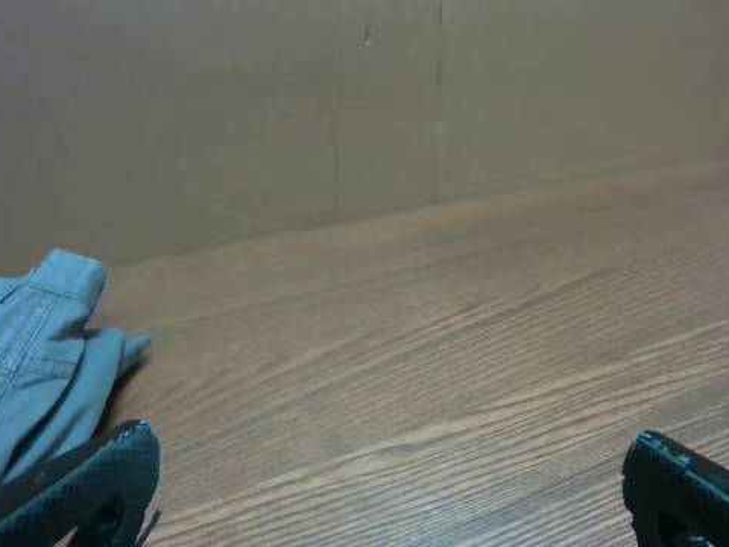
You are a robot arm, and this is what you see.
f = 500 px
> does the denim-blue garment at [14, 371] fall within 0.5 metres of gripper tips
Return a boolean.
True
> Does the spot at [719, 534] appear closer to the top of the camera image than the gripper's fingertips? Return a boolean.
False
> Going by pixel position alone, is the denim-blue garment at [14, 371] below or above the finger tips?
Above
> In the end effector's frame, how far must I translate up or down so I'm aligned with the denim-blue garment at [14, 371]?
Down by 0.100 metres
